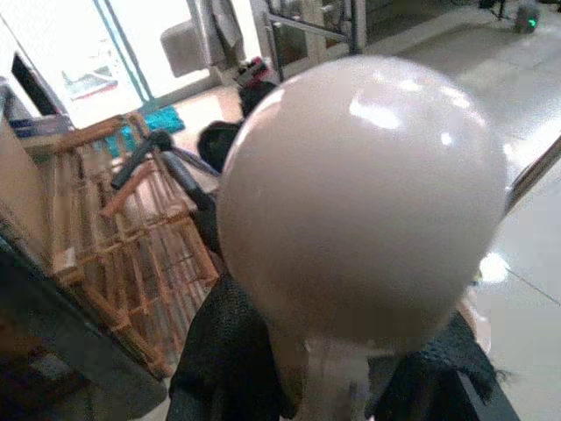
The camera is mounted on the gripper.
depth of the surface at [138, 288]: 76.0 cm
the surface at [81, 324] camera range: 61.6 cm
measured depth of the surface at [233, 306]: 6.6 cm
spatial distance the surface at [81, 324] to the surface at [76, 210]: 23.7 cm
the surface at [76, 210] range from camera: 72.4 cm
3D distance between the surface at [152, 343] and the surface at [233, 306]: 99.9 cm
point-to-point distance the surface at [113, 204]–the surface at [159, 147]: 24.1 cm
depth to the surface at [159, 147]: 85.7 cm
